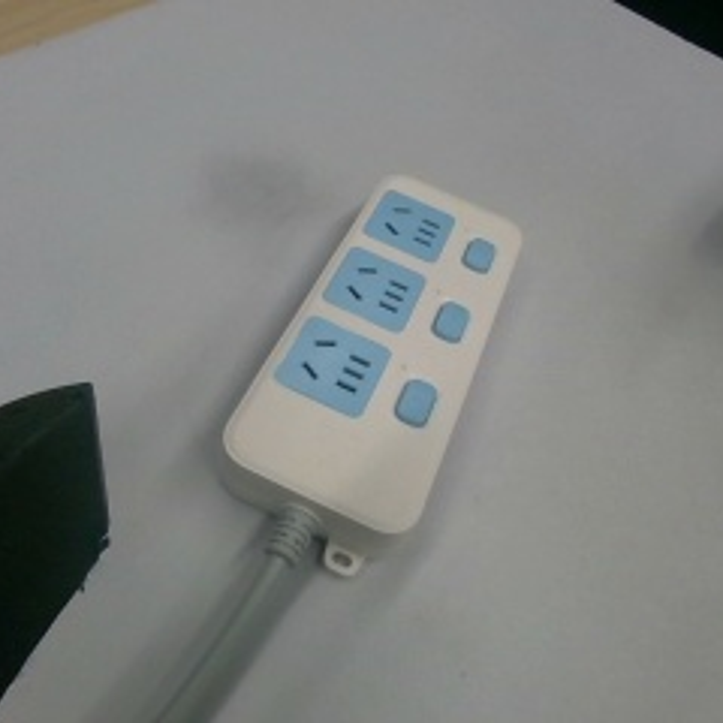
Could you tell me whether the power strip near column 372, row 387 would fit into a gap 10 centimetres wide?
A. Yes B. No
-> A
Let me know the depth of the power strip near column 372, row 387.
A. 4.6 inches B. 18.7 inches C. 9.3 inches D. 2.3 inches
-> C
